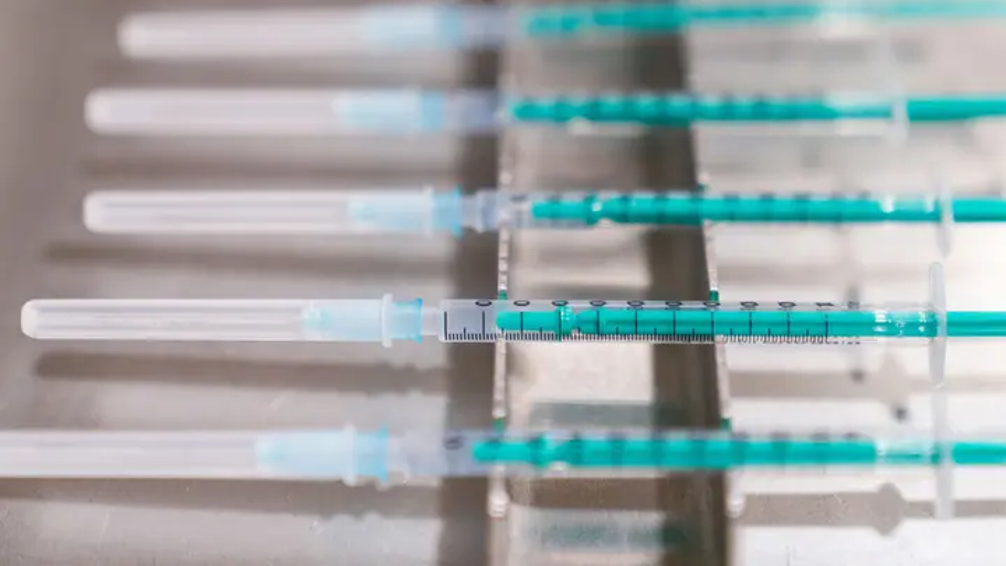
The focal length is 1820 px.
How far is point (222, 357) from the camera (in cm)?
28.8
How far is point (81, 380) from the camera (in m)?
0.29
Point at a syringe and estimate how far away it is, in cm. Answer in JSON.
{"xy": [558, 323], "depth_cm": 27.1}
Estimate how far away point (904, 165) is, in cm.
31.2
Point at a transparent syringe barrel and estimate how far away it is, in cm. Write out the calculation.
Pixel: (685, 320)
Edge pixels: (442, 316), (936, 324)
Apparent span = √((936 - 442)² + (324 - 316)²) = 494 px
Actual span ≈ 7.4 cm
Distance = focal length × actual span / apparent span = 1820 × 7.4 / 494 = 27.3 cm
